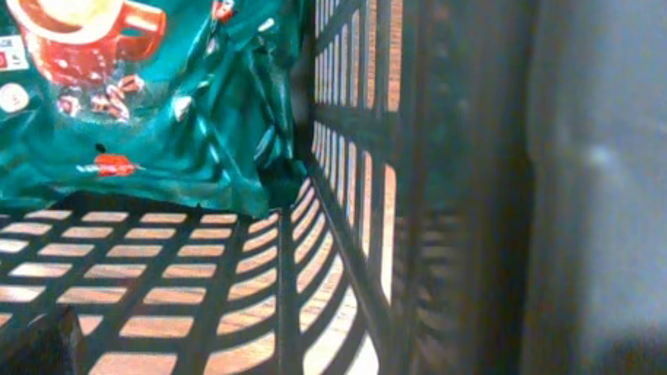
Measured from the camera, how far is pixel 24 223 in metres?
0.243

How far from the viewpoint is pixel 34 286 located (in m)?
0.189

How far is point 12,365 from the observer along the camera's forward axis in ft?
0.233

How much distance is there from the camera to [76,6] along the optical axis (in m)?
0.212

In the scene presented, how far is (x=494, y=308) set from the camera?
6.9 cm

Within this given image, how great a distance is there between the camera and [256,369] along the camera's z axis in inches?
5.78

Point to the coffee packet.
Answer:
(124,43)

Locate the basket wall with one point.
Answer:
[405,159]

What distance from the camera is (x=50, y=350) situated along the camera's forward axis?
0.083 m
